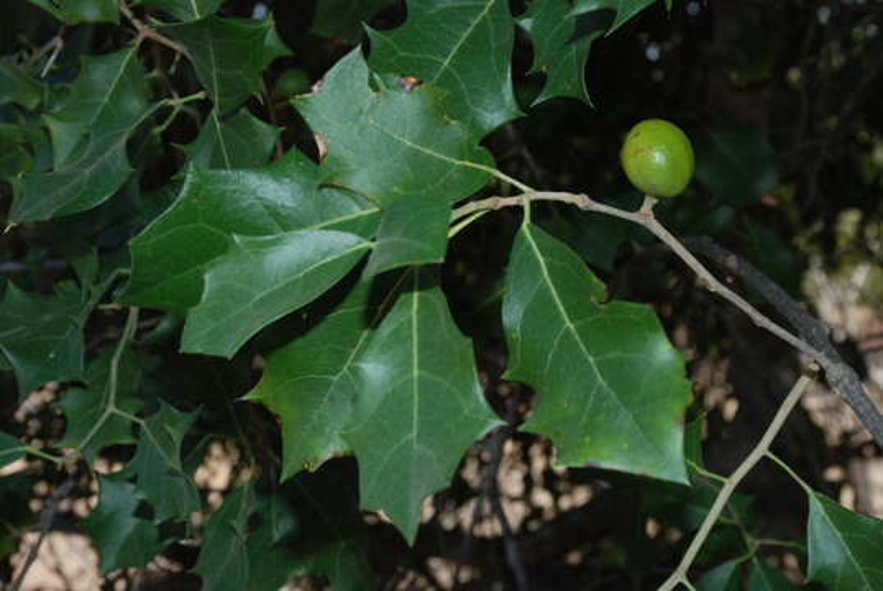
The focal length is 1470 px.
deeper of the spot at pixel (578, 296) and the spot at pixel (452, 27) ... the spot at pixel (452, 27)
the green fruit near (657, 158) distance from the green leaf near (414, 406) ... 0.086 m
the green leaf near (414, 406) z distance from camera ... 0.341 m
the green fruit near (657, 158) distance from lens ... 0.360 m
